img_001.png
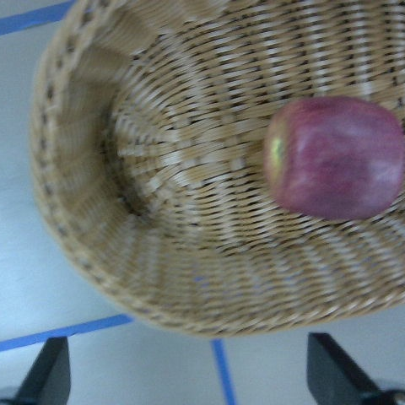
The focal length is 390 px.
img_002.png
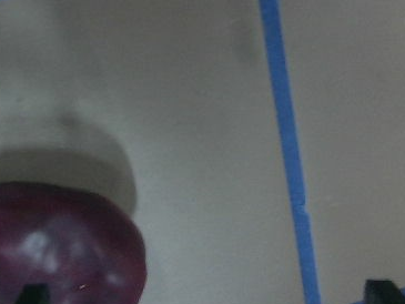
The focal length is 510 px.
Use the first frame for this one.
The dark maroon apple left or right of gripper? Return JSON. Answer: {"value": "right"}
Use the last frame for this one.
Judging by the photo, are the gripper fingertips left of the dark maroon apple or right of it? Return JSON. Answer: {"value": "right"}
